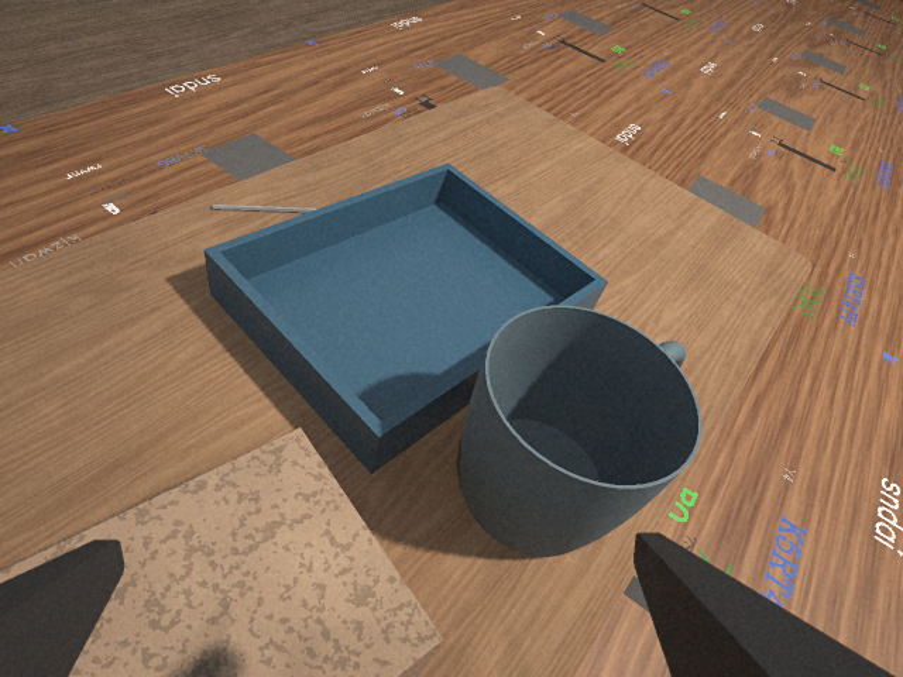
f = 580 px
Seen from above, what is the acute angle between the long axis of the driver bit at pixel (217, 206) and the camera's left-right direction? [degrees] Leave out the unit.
12
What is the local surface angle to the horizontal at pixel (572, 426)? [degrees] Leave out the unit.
78
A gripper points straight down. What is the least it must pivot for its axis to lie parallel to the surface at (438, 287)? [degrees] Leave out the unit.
90
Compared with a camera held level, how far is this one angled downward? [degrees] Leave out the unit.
47
